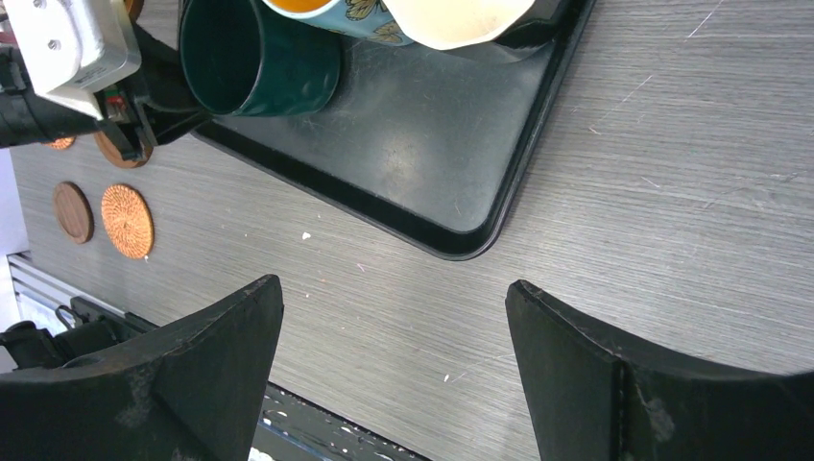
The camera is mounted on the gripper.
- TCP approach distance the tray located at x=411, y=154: 18 centimetres
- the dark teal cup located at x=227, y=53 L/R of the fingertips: Left
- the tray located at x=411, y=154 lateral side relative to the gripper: Right
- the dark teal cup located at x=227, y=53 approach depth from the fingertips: 23 centimetres
